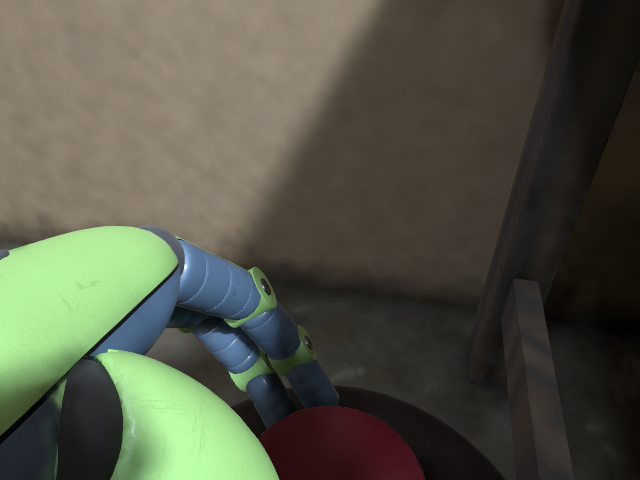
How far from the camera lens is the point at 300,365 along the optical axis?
0.646ft

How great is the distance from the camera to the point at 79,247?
0.097 m

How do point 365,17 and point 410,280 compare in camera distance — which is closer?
point 365,17

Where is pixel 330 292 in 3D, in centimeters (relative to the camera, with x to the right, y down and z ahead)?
(1.3, 6.4, 65.3)

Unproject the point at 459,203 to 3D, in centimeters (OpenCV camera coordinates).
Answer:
(14.3, -3.7, 55.0)

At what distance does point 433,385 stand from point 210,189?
1.045 ft

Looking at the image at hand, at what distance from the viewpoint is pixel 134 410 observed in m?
0.076

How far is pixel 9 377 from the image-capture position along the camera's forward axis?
0.064 meters

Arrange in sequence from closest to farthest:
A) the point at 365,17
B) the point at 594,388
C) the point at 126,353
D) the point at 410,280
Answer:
the point at 126,353 < the point at 365,17 < the point at 594,388 < the point at 410,280

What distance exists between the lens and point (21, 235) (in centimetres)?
70.8

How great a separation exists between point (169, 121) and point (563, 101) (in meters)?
0.376

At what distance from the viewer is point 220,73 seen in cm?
51.3

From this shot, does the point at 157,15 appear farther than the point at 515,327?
Yes

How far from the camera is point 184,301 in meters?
0.141

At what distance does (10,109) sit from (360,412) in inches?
22.44

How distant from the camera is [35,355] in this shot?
0.069 m

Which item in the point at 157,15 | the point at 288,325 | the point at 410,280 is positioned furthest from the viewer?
the point at 410,280

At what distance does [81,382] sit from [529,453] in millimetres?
338

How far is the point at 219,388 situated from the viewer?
54.1cm

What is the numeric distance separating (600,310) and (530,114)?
0.257m

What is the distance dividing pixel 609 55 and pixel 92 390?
0.364 meters

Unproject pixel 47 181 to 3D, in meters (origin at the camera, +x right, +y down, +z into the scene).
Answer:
(-0.325, -0.070, 0.640)

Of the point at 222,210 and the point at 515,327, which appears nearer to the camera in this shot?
the point at 515,327
